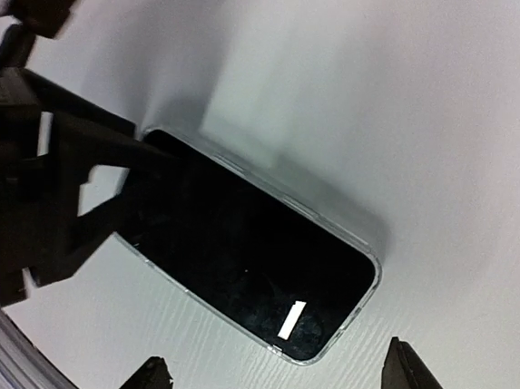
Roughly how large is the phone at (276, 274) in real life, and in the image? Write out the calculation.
Actual size: about 12.6 cm
Edge pixels: (155, 199), (350, 320)
Size in pixels = sqrt((350 - 155)^2 + (320 - 199)^2) = 229 px
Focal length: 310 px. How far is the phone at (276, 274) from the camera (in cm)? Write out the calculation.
Depth = focal length * actual size / size in pixels = 310 * 12.6 / 229 = 17.1 cm
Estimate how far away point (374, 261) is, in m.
0.15
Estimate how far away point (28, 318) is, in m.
0.24
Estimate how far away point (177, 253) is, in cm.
17.2
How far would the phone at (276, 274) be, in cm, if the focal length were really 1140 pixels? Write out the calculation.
Depth = focal length * actual size / size in pixels = 1140 * 12.6 / 229 = 62.7 cm
